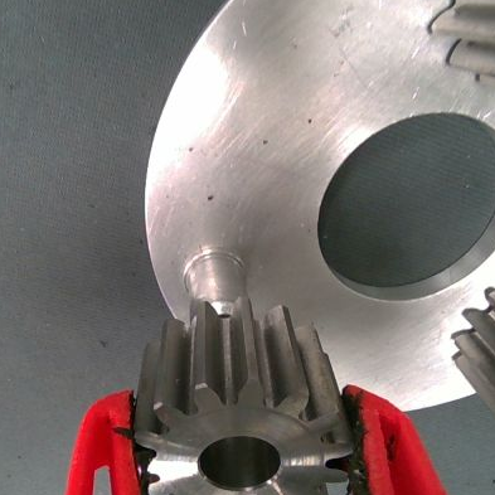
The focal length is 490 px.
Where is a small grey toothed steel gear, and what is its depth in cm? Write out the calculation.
Pixel: (241, 417)
Opposite edges: (136, 436), (337, 388)
Apparent span = √((337 - 136)² + (436 - 388)²) = 207 px
True span ≈ 3.6 cm
Distance from the camera = focal length · true span / apparent span = 490 · 3.6 / 207 = 8.5 cm
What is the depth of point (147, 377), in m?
0.09
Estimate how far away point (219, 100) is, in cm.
11.0
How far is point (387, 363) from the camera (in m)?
0.15
